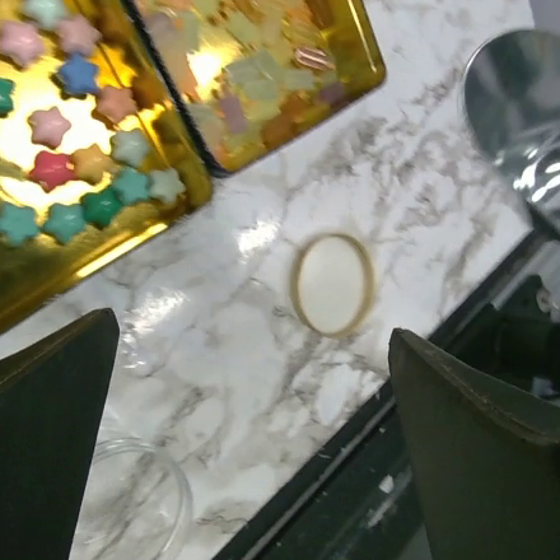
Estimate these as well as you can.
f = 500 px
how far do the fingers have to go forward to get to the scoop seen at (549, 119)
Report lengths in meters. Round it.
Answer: Roughly 0.09 m.
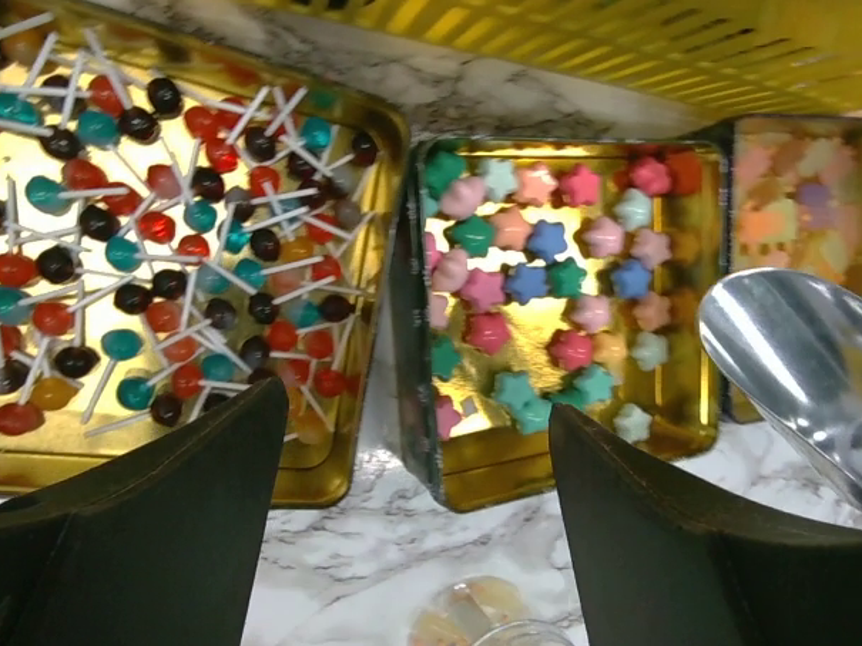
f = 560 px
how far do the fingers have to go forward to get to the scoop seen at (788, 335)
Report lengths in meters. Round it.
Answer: Roughly 0.05 m.
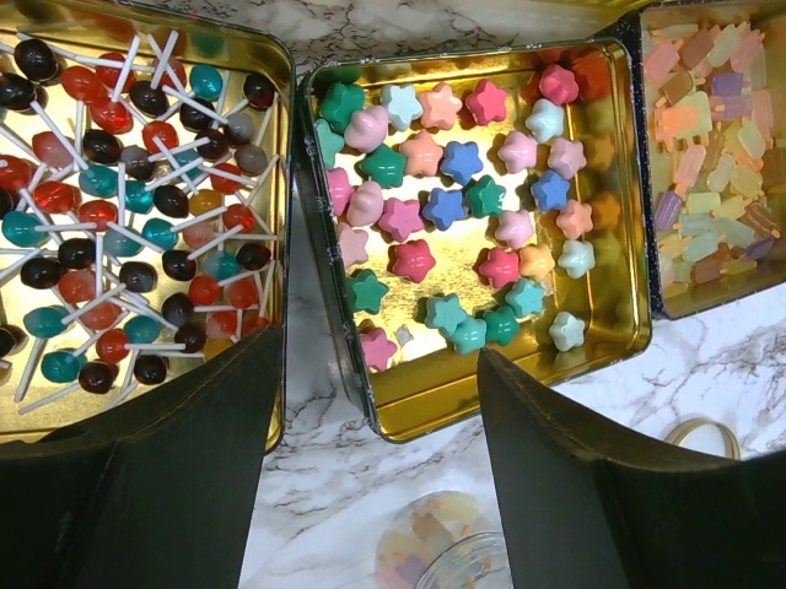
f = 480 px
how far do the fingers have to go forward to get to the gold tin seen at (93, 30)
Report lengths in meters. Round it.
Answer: Roughly 0.12 m.
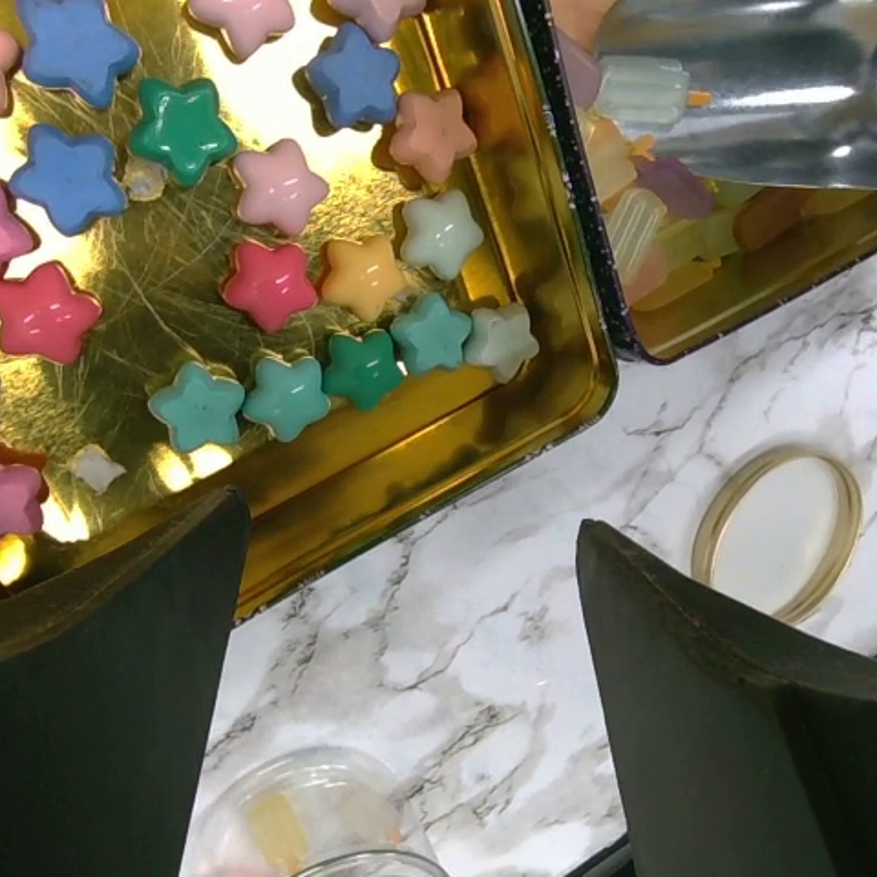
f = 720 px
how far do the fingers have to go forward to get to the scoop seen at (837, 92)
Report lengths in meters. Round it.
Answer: Roughly 0.11 m.
